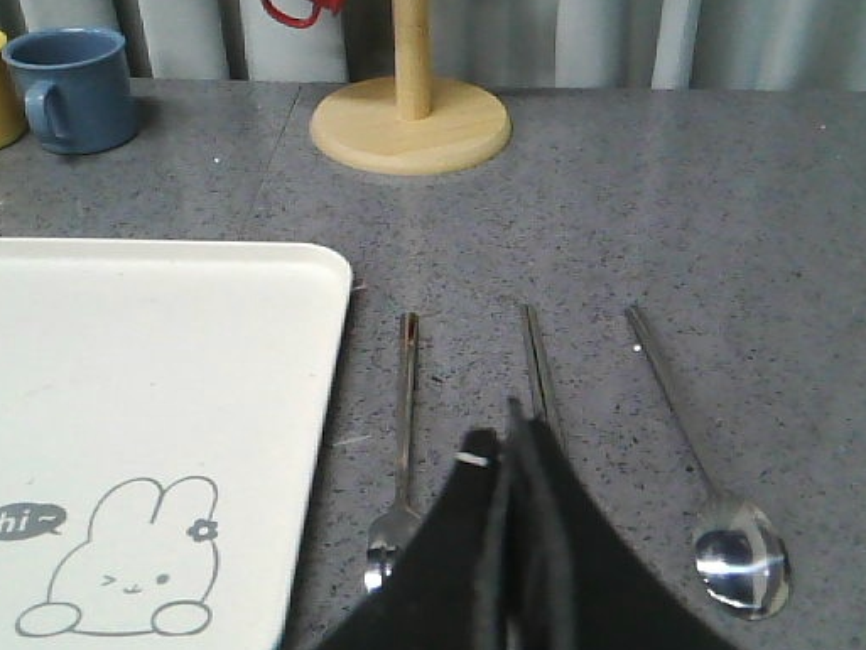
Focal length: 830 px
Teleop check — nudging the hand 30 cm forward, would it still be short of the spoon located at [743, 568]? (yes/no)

No

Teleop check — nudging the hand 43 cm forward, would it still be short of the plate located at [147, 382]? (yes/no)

No

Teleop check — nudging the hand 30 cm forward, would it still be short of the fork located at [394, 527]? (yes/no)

No

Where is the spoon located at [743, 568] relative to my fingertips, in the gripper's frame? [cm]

Right: 9.2 cm, down: 15.5 cm, forward: 16.6 cm

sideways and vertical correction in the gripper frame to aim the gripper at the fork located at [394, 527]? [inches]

Left: 1.8 in, down: 5.7 in

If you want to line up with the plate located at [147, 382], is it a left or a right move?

Left

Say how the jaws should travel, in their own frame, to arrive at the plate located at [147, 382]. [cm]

Left: 17.0 cm, down: 12.1 cm, forward: 25.1 cm

